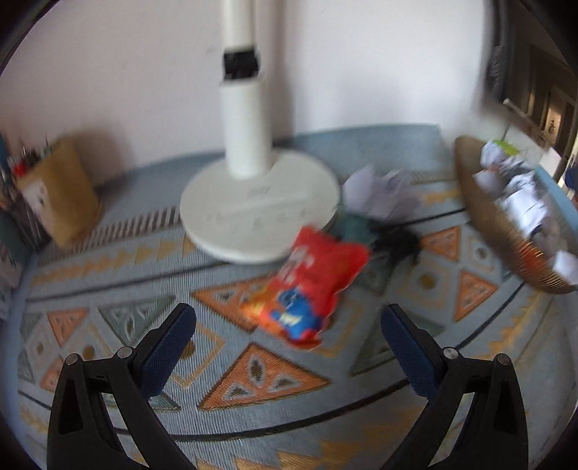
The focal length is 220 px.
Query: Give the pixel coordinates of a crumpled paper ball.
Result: 379,195
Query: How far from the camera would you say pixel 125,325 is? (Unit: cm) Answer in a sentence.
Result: Its depth is about 14 cm.
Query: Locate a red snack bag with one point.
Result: 311,282
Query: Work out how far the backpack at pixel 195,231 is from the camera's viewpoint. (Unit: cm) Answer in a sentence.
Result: I don't see any backpack in this image.
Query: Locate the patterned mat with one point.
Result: 108,325
